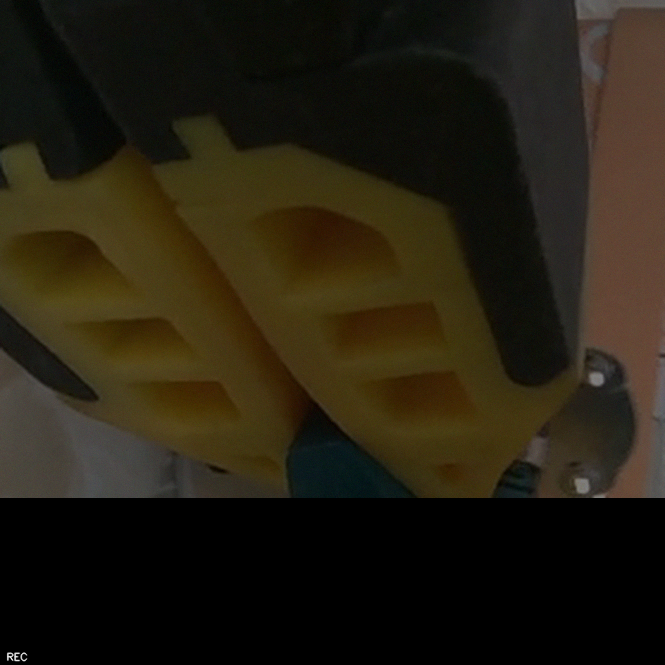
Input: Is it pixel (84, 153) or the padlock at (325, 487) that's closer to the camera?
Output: Pixel (84, 153) is closer to the camera.
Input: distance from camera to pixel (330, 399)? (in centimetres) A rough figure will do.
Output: Maybe 9 cm.
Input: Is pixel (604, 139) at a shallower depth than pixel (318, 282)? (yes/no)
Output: no
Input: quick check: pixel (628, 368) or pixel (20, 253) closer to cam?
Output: The closer one is pixel (20, 253).
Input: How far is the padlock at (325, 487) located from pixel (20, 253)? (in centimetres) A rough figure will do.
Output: I'd say 4 cm.
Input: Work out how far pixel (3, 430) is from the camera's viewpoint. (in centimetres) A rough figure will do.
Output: 21 cm, roughly.
